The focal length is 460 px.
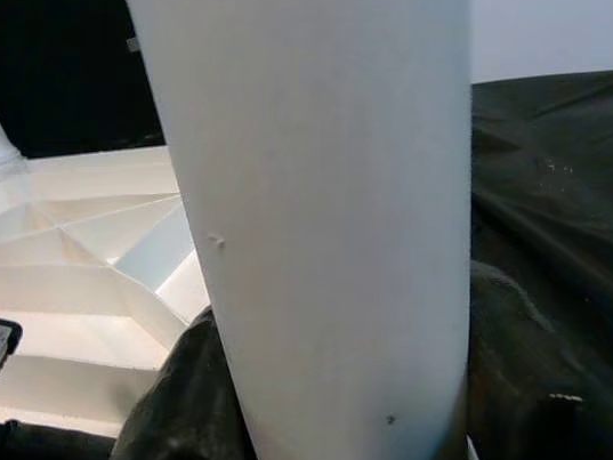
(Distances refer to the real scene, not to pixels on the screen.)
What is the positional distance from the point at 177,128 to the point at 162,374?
0.034 metres

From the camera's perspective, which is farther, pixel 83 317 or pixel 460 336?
pixel 83 317

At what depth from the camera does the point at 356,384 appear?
57 mm

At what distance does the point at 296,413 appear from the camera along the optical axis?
0.059 metres

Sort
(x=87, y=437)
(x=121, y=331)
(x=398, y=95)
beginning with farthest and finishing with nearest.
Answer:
(x=121, y=331)
(x=87, y=437)
(x=398, y=95)

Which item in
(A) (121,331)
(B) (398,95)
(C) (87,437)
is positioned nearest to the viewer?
(B) (398,95)

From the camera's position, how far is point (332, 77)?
0.160 feet

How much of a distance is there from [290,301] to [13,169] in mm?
582

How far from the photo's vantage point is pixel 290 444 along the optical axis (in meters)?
0.062

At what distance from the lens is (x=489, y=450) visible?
62 mm

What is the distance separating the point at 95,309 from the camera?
1.011 feet

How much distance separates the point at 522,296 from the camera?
70 mm

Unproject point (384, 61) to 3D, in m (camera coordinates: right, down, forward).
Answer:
(0.008, -0.018, 0.049)

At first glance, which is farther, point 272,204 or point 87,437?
point 87,437

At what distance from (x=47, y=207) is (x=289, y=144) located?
48.9 cm

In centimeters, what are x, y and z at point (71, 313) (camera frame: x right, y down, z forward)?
(-15.6, 5.5, 30.3)

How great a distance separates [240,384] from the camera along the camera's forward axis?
62 mm

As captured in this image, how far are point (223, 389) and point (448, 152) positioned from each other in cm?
4.2

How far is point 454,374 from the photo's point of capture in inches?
2.46

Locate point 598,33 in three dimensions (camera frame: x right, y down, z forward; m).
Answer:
(0.329, -0.221, 0.529)

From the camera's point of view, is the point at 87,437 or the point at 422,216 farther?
the point at 87,437

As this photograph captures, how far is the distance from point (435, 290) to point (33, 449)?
12.7 centimetres

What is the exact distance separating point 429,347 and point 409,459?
0.017m
